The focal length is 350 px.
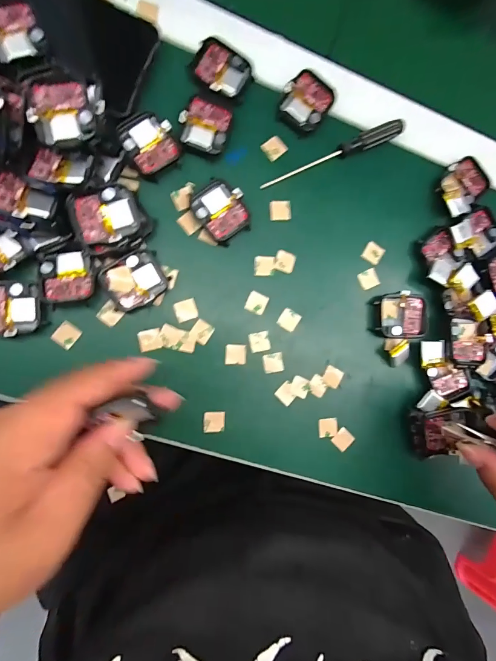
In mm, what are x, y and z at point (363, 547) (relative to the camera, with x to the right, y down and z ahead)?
(97, 181, 288)

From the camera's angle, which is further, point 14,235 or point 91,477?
point 14,235

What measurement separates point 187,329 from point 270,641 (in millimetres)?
208

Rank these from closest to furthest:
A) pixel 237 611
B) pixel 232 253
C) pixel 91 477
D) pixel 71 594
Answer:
pixel 91 477
pixel 237 611
pixel 232 253
pixel 71 594

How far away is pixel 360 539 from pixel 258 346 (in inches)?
7.45

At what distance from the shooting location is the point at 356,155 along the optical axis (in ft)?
0.943

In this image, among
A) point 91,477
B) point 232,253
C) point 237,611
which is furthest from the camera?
point 232,253

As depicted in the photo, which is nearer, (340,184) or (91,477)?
(91,477)

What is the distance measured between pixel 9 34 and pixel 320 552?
43.0cm

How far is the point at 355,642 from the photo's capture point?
8.42 inches

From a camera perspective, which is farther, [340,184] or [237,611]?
[340,184]

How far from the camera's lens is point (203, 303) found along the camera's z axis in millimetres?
272

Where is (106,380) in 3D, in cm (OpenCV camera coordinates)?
(-7.3, 2.6, 17.9)

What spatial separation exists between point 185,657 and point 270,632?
0.052 m

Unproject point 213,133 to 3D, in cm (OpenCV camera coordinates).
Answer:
(-2.7, -15.4, 27.0)

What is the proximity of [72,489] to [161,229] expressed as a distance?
0.187m

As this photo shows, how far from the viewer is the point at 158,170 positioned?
26.1 centimetres

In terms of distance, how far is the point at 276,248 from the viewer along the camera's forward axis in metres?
0.283

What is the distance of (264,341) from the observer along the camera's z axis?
0.281 metres

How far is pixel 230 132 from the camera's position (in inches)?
10.73

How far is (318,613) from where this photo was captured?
0.224 m

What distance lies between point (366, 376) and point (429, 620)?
0.574ft

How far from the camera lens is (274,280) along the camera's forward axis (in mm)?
283
